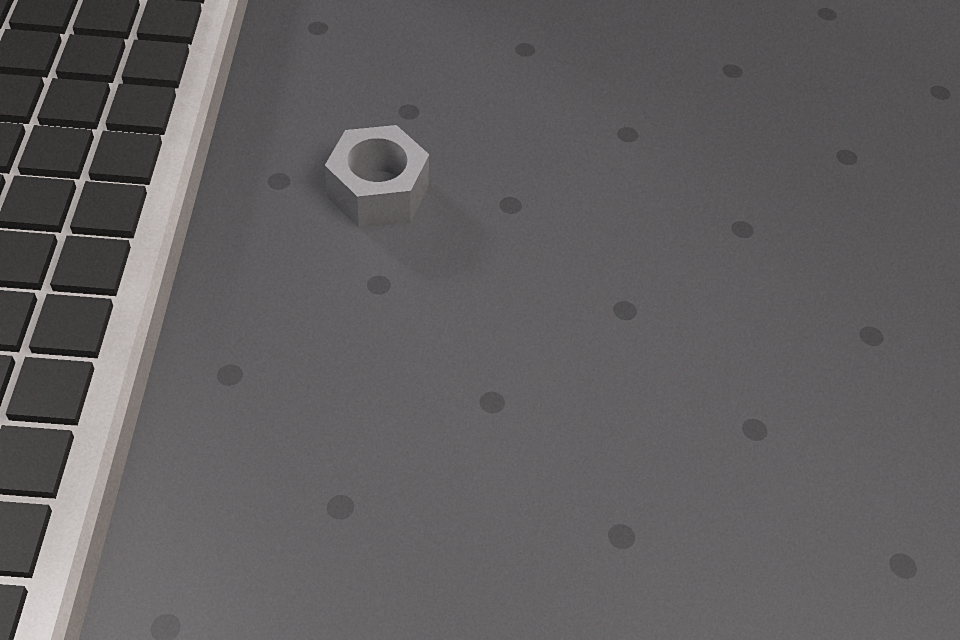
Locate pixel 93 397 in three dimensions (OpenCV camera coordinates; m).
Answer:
(-0.092, 0.018, 0.278)

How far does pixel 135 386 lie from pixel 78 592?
0.175ft

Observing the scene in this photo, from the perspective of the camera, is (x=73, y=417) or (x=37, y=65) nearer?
(x=73, y=417)

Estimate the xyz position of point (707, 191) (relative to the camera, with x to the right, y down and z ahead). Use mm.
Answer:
(68, -38, 348)

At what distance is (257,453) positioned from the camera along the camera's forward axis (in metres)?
0.288

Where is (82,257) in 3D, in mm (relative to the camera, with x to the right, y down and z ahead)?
(-101, -16, 298)

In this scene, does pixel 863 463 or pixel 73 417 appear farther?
pixel 863 463

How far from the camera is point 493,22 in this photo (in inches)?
15.23

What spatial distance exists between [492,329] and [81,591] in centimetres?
12.2

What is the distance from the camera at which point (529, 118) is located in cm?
36.1

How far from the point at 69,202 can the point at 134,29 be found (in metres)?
0.071

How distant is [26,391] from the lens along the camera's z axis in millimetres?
274

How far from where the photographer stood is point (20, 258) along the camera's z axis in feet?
0.974

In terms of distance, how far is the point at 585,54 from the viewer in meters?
0.380

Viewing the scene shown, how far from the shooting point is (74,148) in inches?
12.59

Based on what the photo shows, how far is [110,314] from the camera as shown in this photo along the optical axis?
11.48 inches

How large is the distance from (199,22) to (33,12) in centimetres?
4.9

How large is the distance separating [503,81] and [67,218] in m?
0.140

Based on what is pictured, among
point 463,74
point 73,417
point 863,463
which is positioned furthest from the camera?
point 463,74

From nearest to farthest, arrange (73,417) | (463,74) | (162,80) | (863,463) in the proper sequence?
(73,417), (863,463), (162,80), (463,74)

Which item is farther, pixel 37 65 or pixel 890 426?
pixel 37 65

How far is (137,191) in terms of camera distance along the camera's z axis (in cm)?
31.2

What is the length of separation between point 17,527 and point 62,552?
11 mm
